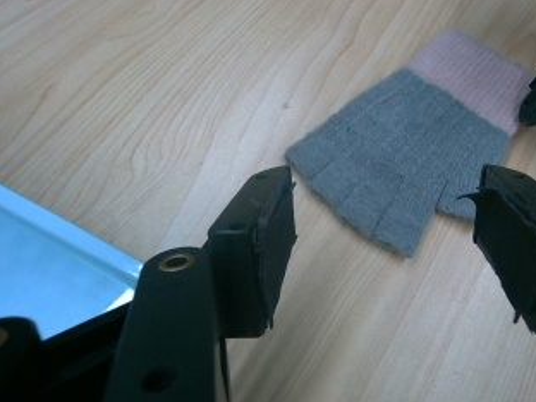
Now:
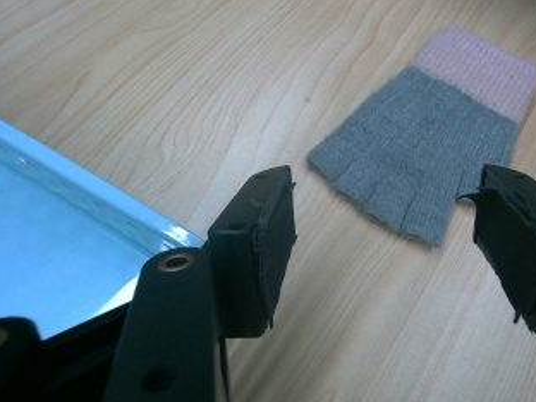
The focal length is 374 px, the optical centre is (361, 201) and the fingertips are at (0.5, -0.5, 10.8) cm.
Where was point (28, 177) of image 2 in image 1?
out of view
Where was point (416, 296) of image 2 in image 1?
[403, 309]
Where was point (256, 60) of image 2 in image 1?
[231, 66]
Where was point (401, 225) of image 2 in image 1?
[373, 231]
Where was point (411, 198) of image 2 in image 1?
[387, 204]
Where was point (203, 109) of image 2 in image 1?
[176, 119]
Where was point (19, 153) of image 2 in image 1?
out of view
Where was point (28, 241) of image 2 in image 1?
out of view
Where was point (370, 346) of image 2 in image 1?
[355, 364]
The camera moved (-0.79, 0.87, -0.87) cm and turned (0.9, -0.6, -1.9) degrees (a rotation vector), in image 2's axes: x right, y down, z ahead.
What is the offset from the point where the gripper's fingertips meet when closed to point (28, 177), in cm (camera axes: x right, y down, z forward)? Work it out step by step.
Match in image 1: out of view, so can't triangulate
Estimated depth ≈ 19.4 cm
Right of the camera = (x − centre x) × depth / focal length = (28 − 361) × 19.4 / 374 = -17.3 cm
Down from the camera = (y − centre y) × depth / focal length = (177 − 201) × 19.4 / 374 = -1.2 cm
Offset = (right, down, depth) − fingertips = (-17.3, -1.2, 19.4) − (0.5, -0.5, 10.8) = (-17.8, -0.7, 8.6) cm
Between the fingers? no
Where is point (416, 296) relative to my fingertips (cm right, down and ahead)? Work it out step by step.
Match in image 1: (403, 309)
Lens distortion: small
Without the rotation = (403, 309) rotated by (-0.9, 0.6, 1.9) degrees = (403, 317)
Shift in y = 317 − 296 = 21 px
Pixels from centre = 317 − 201 = 116 px
Depth = (focal length × move down − pixels from centre × move ahead) / shift = (374 × 0.87 − 116 × (-0.87)) / 21 = (325.38 − (-100.92)) / 21 = 426.3 / 21 = 20.3 cm
Right of the camera = (x − centre x) × depth / focal length = (416 − 361) × 20.3 / 374 = 3.0 cm
Down from the camera = (y − centre y) × depth / focal length = (296 − 201) × 20.3 / 374 = 5.2 cm
Offset = (right, down, depth) − fingertips = (3.0, 5.2, 20.3) − (0.5, -0.5, 10.8) = (2.5, 5.7, 9.5) cm
Between the fingers? no
